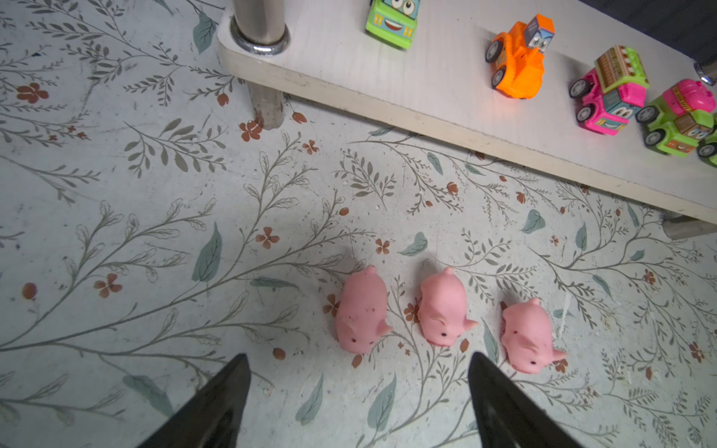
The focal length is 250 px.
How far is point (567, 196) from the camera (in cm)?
26.7
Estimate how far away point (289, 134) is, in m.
0.199
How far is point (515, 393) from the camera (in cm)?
7.3
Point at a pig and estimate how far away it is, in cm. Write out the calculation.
Location: (444, 321)
Edges: (418, 318), (466, 299)
Size in the image = √((466 − 418)² + (318 − 299)²) = 52 px
True size ≈ 3.5 cm
Depth = focal length × true size / size in the image = 250 × 3.5 / 52 = 16.8 cm
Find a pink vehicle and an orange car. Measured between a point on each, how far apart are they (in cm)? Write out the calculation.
Pink vehicle: pixel (611, 90), depth ≈ 17.9 cm
Orange car: pixel (514, 53), depth ≈ 16.8 cm
Gap across the image ≈ 7.8 cm
Depth gap = 17.9 − 16.8 = 1.1 cm
Total distance = √(gap across the image² + depth gap²) = √(7.8² + 1.1²) = 7.9 cm
